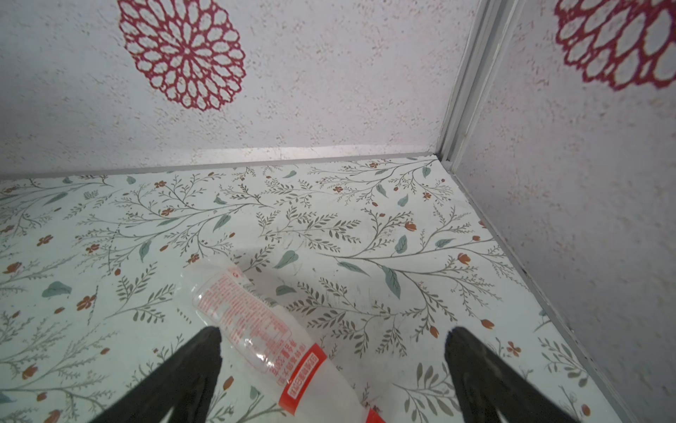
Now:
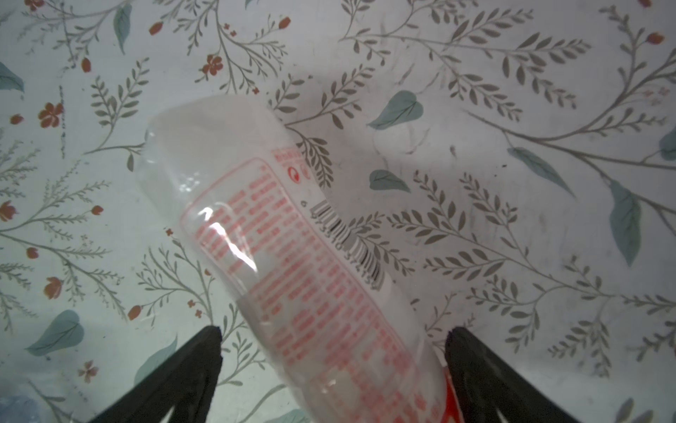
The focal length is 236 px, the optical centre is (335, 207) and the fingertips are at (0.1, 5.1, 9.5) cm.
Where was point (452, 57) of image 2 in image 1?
[308, 234]
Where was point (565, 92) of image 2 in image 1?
[355, 238]
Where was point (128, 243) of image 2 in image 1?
[123, 366]
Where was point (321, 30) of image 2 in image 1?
[250, 234]
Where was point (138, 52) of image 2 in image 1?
[151, 260]
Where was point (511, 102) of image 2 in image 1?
[335, 245]
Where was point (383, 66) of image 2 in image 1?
[279, 243]
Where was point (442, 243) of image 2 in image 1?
[314, 312]
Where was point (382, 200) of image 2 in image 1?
[283, 299]
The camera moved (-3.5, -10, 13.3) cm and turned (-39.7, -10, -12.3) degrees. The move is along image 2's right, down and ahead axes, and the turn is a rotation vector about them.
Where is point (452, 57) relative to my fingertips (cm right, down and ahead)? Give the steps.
Match in image 1: (308, 234)
Lens distortion: small
With the camera's turn undone = (308, 234) rotated by (39.7, 10, 12.3) degrees = (364, 51)
Disparity in x = 364 − 452 = -88 px
Pixels from centre = 364 − 335 = 29 px
Depth = (focal length × move right − pixels from centre × move ahead) / disparity = (236 × (-3.5) − 29 × 13.3) / (-88) = (-826 − 385.7) / (-88) = -1211.7 / (-88) = 13.8 cm
Right of the camera ≈ 6.8 cm
Down from the camera ≈ -8.1 cm
Offset = (right, down, depth) − fingertips = (6.8, -8.1, 13.8) − (0.1, 5.1, 9.5) = (6.7, -13.2, 4.3) cm
Would closing now pinch that exact spot? no
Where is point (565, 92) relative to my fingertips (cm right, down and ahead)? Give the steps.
Match in image 1: (355, 238)
Lens distortion: small
With the camera's turn undone = (355, 238) rotated by (39.7, 10, 12.3) degrees = (418, 68)
Disparity in x = 418 − 565 = -147 px
Pixels from centre = 418 − 335 = 83 px
Depth = (focal length × move right − pixels from centre × move ahead) / disparity = (236 × (-3.5) − 83 × 13.3) / (-147) = (-826 − 1103.9) / (-147) = -1929.9 / (-147) = 13.1 cm
Right of the camera ≈ 12.8 cm
Down from the camera ≈ -5.9 cm
Offset = (right, down, depth) − fingertips = (12.8, -5.9, 13.1) − (0.1, 5.1, 9.5) = (12.7, -11.0, 3.6) cm
Would closing now pinch that exact spot? no
